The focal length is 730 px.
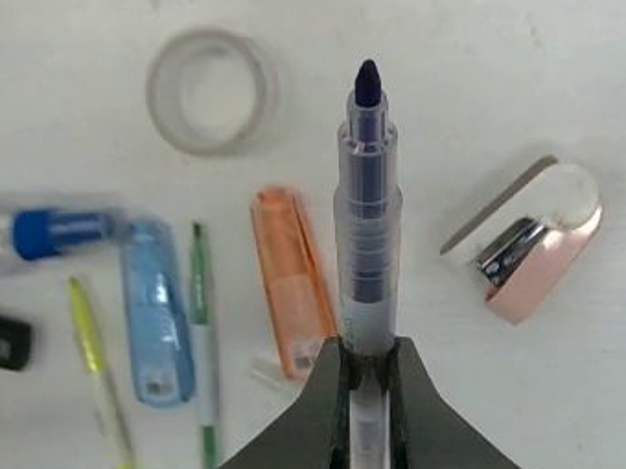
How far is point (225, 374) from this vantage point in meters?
0.335

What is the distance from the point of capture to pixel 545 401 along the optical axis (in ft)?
0.999

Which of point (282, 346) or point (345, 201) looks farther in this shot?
point (282, 346)

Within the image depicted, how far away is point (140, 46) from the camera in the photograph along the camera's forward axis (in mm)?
315

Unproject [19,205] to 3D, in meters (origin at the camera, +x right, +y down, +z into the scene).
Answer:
(-0.132, -0.013, 0.340)

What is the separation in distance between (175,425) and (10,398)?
8.5 centimetres

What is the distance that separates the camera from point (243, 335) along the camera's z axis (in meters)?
0.329

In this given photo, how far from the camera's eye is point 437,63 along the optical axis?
0.289m

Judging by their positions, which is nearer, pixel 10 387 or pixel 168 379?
pixel 168 379

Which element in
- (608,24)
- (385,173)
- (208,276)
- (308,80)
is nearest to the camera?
(385,173)

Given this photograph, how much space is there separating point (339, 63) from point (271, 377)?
14.2cm

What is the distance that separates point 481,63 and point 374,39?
0.044 metres

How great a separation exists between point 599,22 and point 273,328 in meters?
0.186

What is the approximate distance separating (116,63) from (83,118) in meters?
0.029

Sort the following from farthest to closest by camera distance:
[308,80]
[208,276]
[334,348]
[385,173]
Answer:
[208,276] → [308,80] → [334,348] → [385,173]

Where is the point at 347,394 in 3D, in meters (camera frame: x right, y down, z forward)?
(0.005, 0.025, 0.114)

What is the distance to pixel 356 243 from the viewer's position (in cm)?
11.0

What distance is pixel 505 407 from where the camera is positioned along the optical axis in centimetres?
30.9

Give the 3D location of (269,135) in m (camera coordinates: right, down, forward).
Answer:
(-0.018, -0.042, 0.310)

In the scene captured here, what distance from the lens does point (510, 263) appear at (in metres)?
0.276

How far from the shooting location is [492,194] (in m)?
0.293

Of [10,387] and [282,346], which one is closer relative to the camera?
[282,346]

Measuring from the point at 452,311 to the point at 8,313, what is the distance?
0.683 ft
